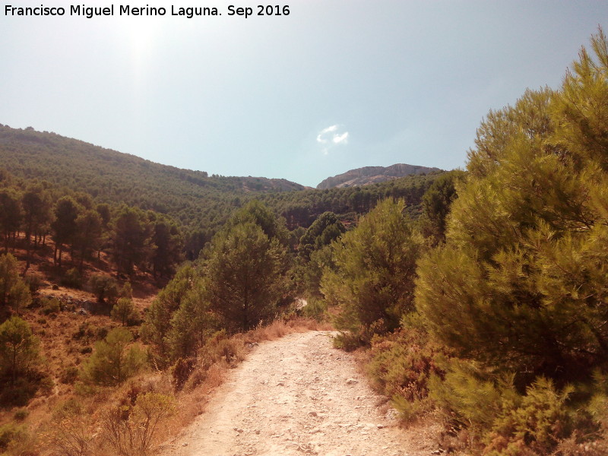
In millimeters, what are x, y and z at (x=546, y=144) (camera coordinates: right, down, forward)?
(4236, -1456, 5406)

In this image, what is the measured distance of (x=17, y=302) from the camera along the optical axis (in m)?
28.4

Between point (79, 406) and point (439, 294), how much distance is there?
13.8 m

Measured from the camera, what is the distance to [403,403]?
18.9ft

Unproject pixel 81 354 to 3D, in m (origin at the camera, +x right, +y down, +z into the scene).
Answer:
(-18.80, 10.70, 26.12)

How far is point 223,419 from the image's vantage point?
6586mm

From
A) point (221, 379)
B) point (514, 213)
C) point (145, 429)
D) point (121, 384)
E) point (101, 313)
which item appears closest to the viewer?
point (514, 213)

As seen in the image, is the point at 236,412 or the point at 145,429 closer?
the point at 145,429

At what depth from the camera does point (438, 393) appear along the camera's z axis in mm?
5191

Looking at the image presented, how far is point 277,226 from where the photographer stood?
30031 millimetres

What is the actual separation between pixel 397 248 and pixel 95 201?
211ft

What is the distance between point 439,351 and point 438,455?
95.5 inches

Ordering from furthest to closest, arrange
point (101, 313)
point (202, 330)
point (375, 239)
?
point (101, 313), point (202, 330), point (375, 239)

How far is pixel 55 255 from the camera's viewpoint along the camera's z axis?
4147cm

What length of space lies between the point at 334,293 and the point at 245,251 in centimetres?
787

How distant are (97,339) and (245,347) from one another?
79.5 ft

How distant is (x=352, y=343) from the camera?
11.4 meters

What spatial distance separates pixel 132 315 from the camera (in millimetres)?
32250

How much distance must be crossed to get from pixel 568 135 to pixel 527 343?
2994 millimetres

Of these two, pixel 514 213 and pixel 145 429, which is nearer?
pixel 514 213

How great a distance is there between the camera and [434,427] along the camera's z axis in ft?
16.7

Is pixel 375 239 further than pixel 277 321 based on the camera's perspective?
No

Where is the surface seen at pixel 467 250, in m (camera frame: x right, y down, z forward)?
(2.64, 0.36, 5.01)
